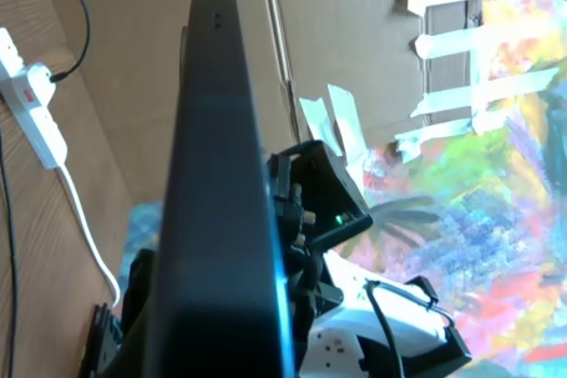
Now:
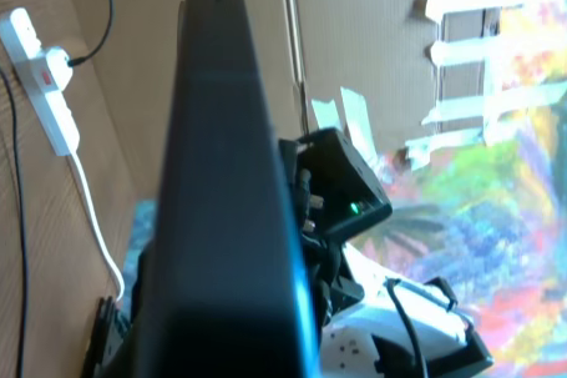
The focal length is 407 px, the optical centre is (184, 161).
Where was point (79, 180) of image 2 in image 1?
[69, 191]
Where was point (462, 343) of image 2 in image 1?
[442, 340]
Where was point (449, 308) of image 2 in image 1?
[429, 307]
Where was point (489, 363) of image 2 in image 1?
[468, 359]
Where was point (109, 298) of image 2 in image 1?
[104, 305]
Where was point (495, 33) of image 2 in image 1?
[478, 23]
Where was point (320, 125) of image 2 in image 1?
[310, 123]
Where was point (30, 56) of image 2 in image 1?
[12, 75]
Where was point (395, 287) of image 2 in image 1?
[374, 289]
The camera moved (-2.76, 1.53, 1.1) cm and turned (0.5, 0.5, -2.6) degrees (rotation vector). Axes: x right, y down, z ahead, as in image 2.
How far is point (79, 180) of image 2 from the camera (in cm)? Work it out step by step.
Same point in image 1: (69, 191)
Lens distortion: small
Without the rotation = (69, 191) rotated by (-0.5, -0.5, 2.6) degrees = (64, 189)
Parallax in x = 64 - 79 = -15 px
Pixels from centre = 64 - 184 = -120 px
Depth = (focal length * move right - pixels from centre * move ahead) / parallax = (407 * (-2.76) - (-120) * 1.1) / (-15) = (-1123.32 - (-132)) / (-15) = -991.32 / (-15) = 66.1 cm
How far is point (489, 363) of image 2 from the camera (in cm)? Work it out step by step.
Same point in image 1: (468, 359)
Lens distortion: small
Without the rotation = (468, 359) rotated by (-0.5, -0.5, 2.6) degrees = (455, 375)
Parallax in x = 455 - 489 = -34 px
Pixels from centre = 455 - 184 = 271 px
Depth = (focal length * move right - pixels from centre * move ahead) / parallax = (407 * (-2.76) - 271 * 1.1) / (-34) = (-1123.32 - 298.1) / (-34) = -1421.42 / (-34) = 41.8 cm
